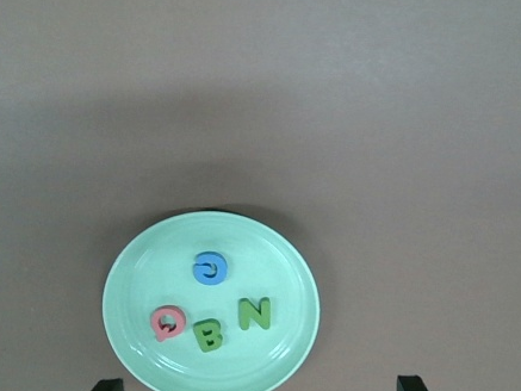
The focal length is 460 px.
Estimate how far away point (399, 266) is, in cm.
44.5
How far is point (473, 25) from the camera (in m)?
0.387
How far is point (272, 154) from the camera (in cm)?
41.1
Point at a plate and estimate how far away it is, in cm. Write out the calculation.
Location: (212, 302)
Endpoints: (103, 308), (318, 308)
Size in the image = 318 − 103 = 215 px
Actual size ≈ 19.8 cm
Distance = focal length × actual size ÷ size in the image = 460 × 19.8 ÷ 215 = 42.4 cm
